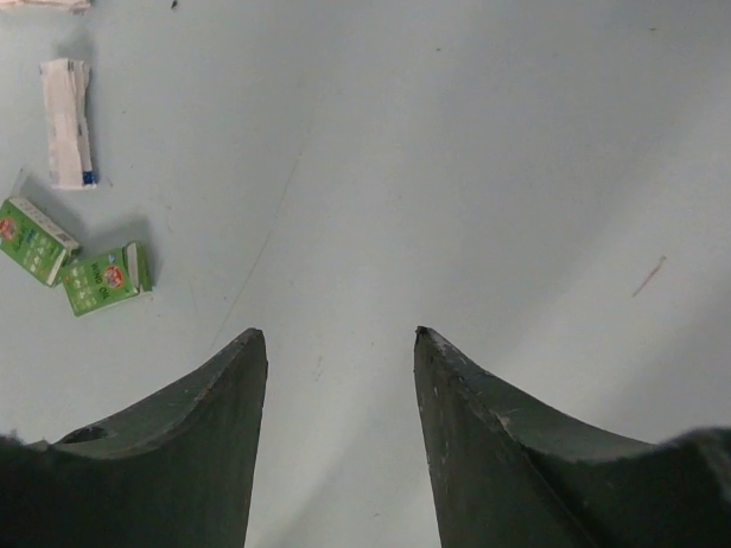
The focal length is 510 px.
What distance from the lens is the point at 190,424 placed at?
0.08m

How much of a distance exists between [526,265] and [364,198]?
3.91 inches

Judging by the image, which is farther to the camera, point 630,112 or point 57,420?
point 57,420

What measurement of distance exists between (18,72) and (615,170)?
0.39 meters

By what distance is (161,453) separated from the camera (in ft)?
0.20

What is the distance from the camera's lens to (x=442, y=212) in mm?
295

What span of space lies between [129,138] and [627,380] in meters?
0.34

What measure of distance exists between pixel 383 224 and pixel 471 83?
91 mm

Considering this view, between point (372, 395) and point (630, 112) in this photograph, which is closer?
point (630, 112)

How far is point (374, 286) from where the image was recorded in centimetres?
30.9

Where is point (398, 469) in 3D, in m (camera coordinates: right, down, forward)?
(0.020, 0.123, 0.321)

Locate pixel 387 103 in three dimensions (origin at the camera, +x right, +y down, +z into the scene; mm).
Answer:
(12, -97, 294)

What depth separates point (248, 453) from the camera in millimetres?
117

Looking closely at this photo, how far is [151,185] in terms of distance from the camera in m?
0.33

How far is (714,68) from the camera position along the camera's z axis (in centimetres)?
25.7

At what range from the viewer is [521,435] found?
0.240ft

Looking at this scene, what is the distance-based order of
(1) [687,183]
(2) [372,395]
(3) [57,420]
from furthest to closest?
1. (3) [57,420]
2. (2) [372,395]
3. (1) [687,183]

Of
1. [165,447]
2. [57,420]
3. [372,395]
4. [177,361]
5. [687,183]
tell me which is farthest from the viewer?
[57,420]

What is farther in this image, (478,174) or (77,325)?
(77,325)

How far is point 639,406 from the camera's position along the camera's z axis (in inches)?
11.21

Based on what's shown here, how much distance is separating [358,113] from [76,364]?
0.27 m

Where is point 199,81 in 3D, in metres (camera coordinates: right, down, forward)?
(-0.105, -0.122, 0.317)

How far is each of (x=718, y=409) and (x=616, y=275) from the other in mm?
88
